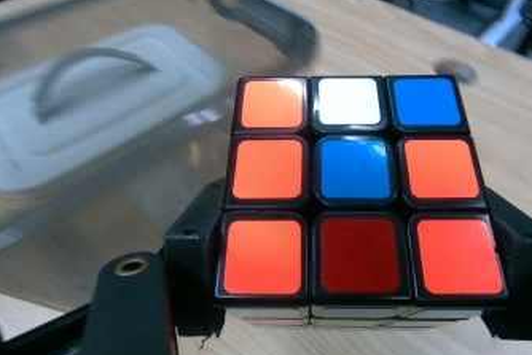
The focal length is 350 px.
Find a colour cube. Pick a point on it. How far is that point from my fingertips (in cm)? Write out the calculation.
Where the fingertips would meet: pixel (335, 204), depth ≈ 11.2 cm
Colour cube: pixel (359, 249), depth ≈ 7.1 cm
Ahead = object depth − fingertip depth = 7.1 − 11.2 = -4.1 cm
Right of the fingertips ≈ 0.2 cm
Down from the fingertips ≈ 0.7 cm
Straight-line distance = √(ahead² + right² + down²) = √((-4.1)² + 0.2² + 0.7²) = 4.2 cm
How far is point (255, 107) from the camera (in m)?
0.09
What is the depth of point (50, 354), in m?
0.06
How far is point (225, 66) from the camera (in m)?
0.40
